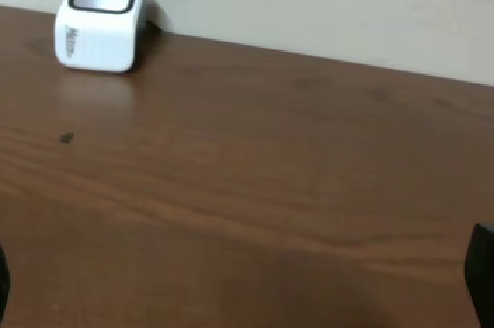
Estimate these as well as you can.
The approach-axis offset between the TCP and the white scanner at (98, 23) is 15.4 in.
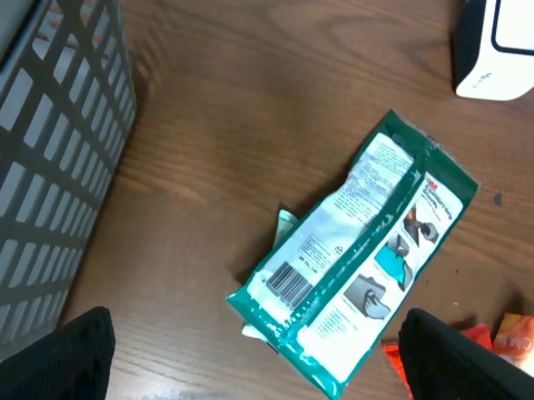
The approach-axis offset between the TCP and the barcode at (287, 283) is 7.8 in.
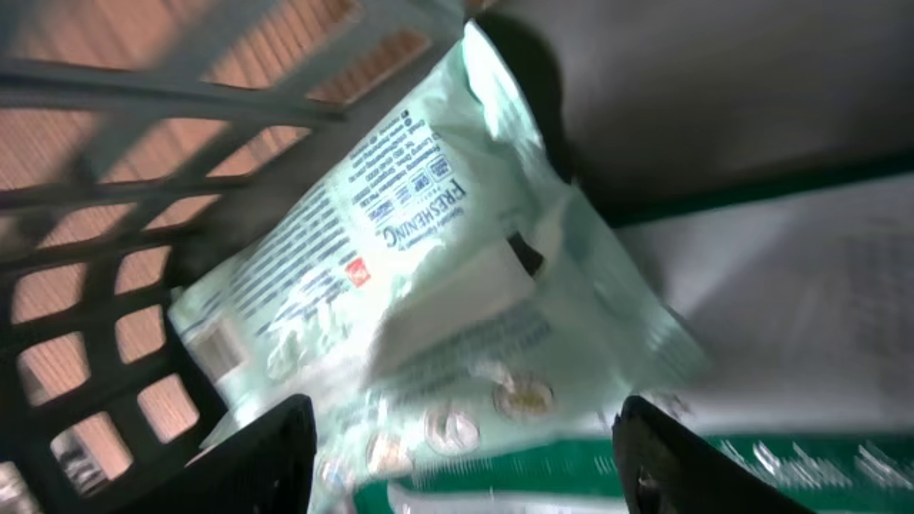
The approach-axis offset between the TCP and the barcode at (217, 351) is 1.1 in.
